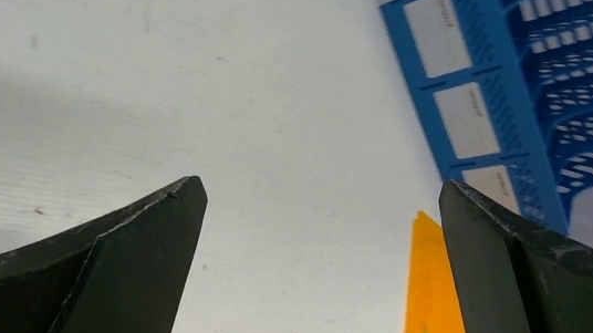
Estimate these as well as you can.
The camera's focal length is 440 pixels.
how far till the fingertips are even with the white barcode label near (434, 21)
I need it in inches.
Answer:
12.5 inches
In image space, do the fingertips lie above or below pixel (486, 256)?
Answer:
above
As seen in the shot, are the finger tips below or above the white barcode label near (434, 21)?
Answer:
below
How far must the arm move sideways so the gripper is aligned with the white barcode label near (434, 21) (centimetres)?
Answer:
right 11.0 centimetres
